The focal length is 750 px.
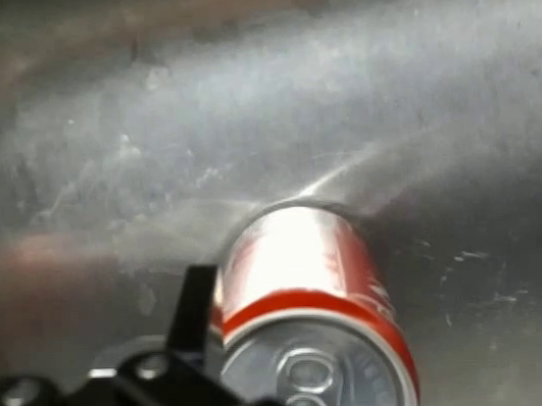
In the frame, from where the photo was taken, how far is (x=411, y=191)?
0.275m

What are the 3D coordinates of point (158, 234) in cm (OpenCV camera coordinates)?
(-4.2, 1.2, 28.2)

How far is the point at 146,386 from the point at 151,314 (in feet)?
0.592

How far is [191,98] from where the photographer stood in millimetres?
272

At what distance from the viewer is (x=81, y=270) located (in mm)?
286

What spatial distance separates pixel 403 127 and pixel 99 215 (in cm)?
11.7

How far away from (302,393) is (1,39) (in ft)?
0.560

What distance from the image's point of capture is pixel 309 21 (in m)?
0.265

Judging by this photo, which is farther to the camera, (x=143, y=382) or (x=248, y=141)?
(x=248, y=141)

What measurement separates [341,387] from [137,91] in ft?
0.463

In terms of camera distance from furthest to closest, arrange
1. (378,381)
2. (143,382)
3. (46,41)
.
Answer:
(46,41) → (378,381) → (143,382)

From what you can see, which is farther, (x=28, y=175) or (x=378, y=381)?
(x=28, y=175)

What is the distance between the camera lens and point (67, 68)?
0.271 meters

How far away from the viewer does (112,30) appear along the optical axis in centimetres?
26.8

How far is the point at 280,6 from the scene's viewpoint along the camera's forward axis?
264mm

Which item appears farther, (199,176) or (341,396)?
(199,176)

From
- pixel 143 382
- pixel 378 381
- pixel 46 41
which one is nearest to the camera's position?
pixel 143 382

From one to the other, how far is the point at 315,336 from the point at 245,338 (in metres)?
0.017

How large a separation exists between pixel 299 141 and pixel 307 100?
15mm

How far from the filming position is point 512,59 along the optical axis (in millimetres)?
265

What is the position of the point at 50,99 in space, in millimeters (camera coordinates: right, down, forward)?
(-80, -38, 273)

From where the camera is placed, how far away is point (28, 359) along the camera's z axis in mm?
291

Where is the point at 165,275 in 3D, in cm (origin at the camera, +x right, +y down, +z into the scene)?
(-4.0, 2.8, 28.5)
